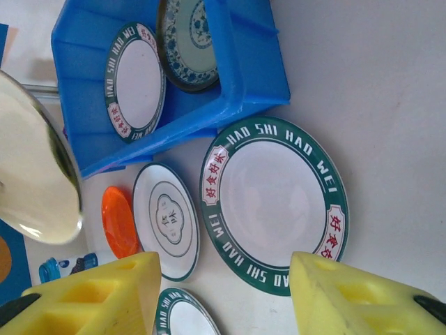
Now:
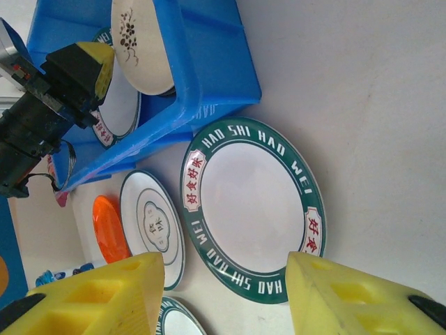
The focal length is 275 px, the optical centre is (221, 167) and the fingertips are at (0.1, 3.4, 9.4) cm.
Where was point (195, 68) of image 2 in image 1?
[240, 68]
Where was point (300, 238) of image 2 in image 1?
[321, 234]
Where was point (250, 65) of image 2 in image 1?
[281, 67]
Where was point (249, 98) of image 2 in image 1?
[280, 98]
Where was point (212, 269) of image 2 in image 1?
[228, 262]
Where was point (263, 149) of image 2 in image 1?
[289, 148]
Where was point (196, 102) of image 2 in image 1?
[239, 99]
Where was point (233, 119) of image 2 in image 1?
[260, 118]
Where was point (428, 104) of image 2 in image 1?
out of view
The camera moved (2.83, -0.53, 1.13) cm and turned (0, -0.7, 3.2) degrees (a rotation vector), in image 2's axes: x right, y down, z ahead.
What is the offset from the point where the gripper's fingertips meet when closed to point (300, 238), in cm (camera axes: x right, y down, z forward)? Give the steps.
Same point in image 1: (321, 234)
Lens distortion: small
Without the rotation = (321, 234) rotated by (0, 0.7, -3.2) degrees = (328, 229)
Disparity in x = 328 - 300 = 28 px
Pixels from centre = 328 - 221 = 107 px
Depth = (focal length × move right - pixels from centre × move ahead) / disparity = (275 × 2.83 - 107 × 1.13) / 28 = (778.25 - 120.91) / 28 = 657.34 / 28 = 23.5 cm
Right of the camera = (x - centre x) × depth / focal length = (300 - 221) × 23.5 / 275 = 6.8 cm
Down from the camera = (y - centre y) × depth / focal length = (238 - 167) × 23.5 / 275 = 6.1 cm
From the fingertips = (right, down, depth) - fingertips = (6.8, 6.1, 23.5) - (0.1, 3.4, 9.4) = (6.7, 2.7, 14.1) cm
Is that point where the fingertips would close? no
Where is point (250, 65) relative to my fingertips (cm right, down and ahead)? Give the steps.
Same point in image 1: (281, 67)
Lens distortion: small
Without the rotation = (281, 67) rotated by (0, 0.7, -3.2) degrees = (279, 63)
Disparity in x = 279 - 250 = 29 px
Pixels from centre = 279 - 221 = 58 px
Depth = (focal length × move right - pixels from centre × move ahead) / disparity = (275 × 2.83 - 58 × 1.13) / 29 = (778.25 - 65.54) / 29 = 712.71 / 29 = 24.6 cm
Right of the camera = (x - centre x) × depth / focal length = (250 - 221) × 24.6 / 275 = 2.6 cm
Down from the camera = (y - centre y) × depth / focal length = (65 - 167) × 24.6 / 275 = -9.1 cm
From the fingertips = (right, down, depth) - fingertips = (2.6, -9.1, 24.6) - (0.1, 3.4, 9.4) = (2.5, -12.5, 15.2) cm
Is that point where the fingertips would close? no
